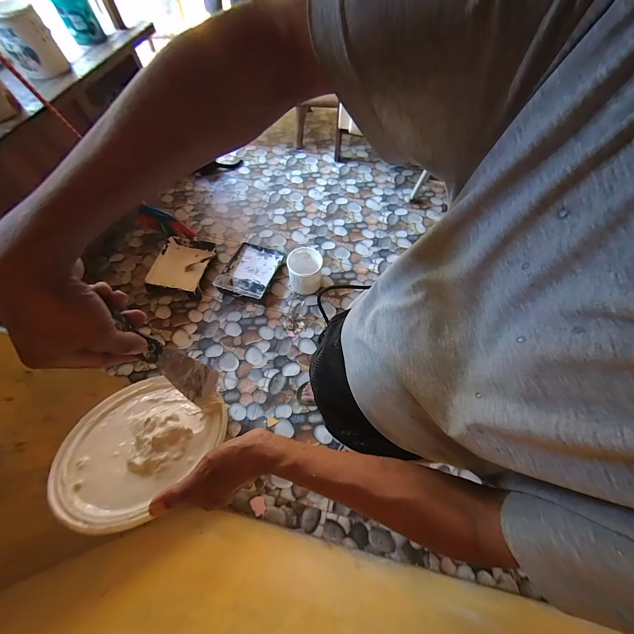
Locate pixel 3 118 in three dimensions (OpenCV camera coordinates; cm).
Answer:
(-123.0, -77.9, 108.1)

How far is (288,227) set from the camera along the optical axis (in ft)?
5.89

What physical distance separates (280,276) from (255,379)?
0.61 m

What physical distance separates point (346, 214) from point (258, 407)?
1331mm

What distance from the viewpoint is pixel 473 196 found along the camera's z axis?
0.677 ft

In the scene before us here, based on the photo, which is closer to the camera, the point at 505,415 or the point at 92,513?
the point at 505,415

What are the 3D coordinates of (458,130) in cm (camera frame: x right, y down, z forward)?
(11.5, -15.1, 22.3)

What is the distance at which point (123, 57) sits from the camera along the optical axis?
1384mm

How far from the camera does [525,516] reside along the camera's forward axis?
0.719 feet

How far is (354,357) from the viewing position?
13.81 inches

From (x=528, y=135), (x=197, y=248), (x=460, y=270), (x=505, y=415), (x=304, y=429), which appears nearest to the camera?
(x=528, y=135)

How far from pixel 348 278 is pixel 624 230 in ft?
4.89

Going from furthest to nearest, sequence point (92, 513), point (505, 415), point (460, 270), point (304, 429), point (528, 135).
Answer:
point (304, 429), point (92, 513), point (460, 270), point (505, 415), point (528, 135)

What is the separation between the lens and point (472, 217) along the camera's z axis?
0.22m

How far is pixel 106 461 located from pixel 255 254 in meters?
1.48

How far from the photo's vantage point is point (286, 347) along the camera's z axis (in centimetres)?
142.2

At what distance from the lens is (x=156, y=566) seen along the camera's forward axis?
1.878 feet

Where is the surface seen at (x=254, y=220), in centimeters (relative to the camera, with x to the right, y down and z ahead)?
(-41.6, -64.1, 183.5)

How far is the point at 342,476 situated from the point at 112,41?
2129 mm

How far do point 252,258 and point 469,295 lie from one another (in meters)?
1.55

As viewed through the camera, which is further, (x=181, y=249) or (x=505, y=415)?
(x=181, y=249)

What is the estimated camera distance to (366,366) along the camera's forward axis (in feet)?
1.08

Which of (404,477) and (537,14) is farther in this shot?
(404,477)
